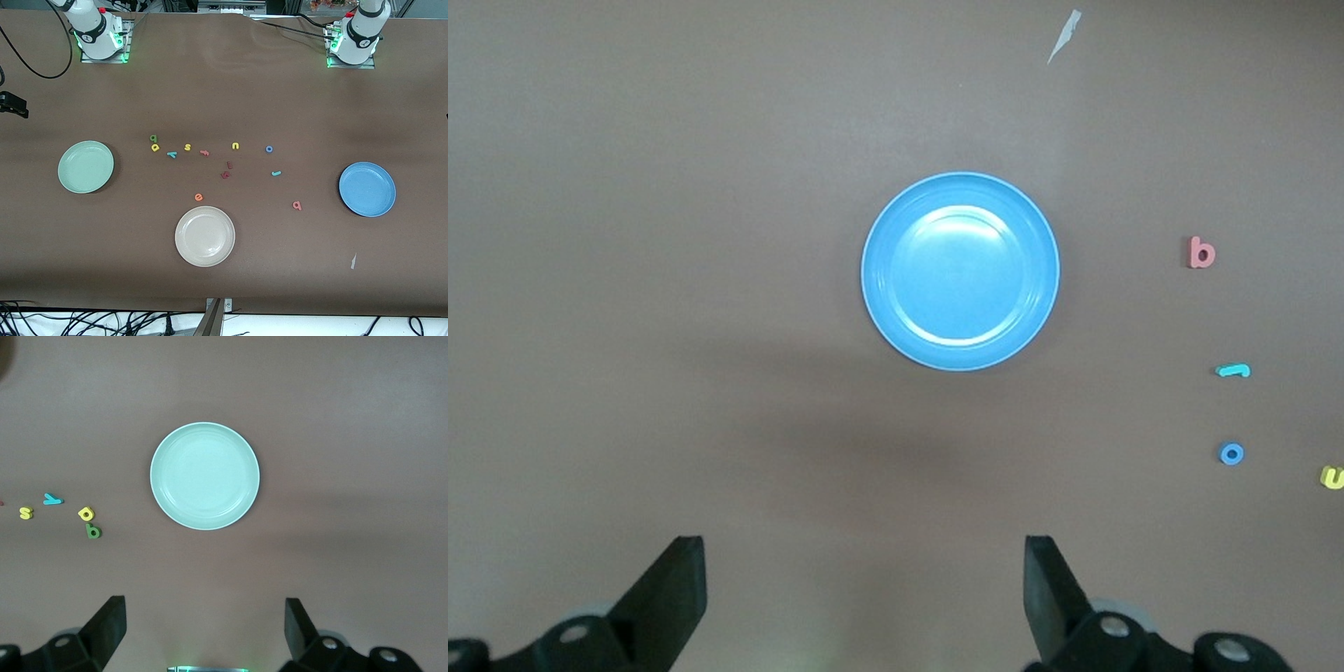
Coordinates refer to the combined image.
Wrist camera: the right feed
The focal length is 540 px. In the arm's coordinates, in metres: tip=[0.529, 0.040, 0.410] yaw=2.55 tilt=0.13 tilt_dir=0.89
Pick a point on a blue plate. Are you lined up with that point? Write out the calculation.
Blue plate: at (960, 270)
Where the gripper would land: (894, 318)
Gap right in the picture ~ 0.069 m
Gap up in the picture ~ 0.046 m
Picture right, in the arm's axes = (cos(yaw), sin(yaw)) = (cos(2.55), sin(2.55)) = (-0.830, 0.558)
Picture up, in the arm's axes = (-sin(yaw), cos(yaw)) = (-0.558, -0.830)
Move = gap right * picture right + gap up * picture up = 0.069 * (-0.830, 0.558) + 0.046 * (-0.558, -0.830) = (-0.083, 0.000) m
Goal = tip + move = (0.529, 0.040) + (-0.083, 0.000) = (0.446, 0.040) m
Distance to move = sqrt((-0.083)**2 + 0.000**2) = 0.083 m
Lined up (within 0.02 m)? 0.083 >= 0.02, so no
